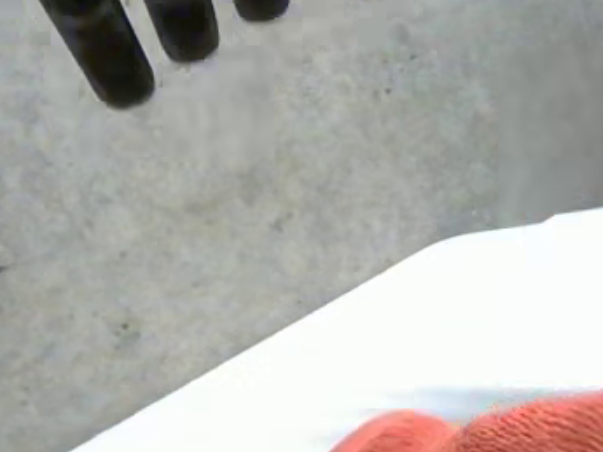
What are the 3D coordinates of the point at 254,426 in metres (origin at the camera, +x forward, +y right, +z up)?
(0.492, -0.033, -0.144)

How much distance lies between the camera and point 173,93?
0.718 meters

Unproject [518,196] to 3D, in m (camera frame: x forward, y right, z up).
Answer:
(1.024, 0.333, 0.046)

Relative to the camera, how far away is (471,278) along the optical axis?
0.648 metres

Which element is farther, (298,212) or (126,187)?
(298,212)

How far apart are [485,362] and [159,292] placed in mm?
355

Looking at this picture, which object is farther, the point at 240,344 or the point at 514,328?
the point at 240,344

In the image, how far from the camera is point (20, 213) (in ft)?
2.041

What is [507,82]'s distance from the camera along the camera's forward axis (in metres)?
1.040

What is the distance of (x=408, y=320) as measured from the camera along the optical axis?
1.960ft

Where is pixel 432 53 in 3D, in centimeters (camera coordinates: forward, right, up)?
(94.8, 18.4, 24.1)

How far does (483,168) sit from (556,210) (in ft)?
0.614

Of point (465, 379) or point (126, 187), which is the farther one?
point (126, 187)

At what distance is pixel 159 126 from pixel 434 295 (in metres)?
0.318

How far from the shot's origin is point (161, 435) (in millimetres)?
556

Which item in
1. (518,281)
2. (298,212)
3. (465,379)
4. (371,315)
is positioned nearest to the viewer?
(465,379)

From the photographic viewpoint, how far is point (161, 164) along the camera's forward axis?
70.1cm

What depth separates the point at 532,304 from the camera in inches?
19.98

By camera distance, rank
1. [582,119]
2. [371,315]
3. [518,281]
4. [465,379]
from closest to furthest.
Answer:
[465,379], [518,281], [371,315], [582,119]

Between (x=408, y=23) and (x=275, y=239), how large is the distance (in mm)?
372

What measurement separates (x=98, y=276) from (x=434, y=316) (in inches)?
12.14

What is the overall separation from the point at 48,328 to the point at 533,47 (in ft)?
2.786

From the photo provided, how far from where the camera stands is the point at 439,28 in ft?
3.152
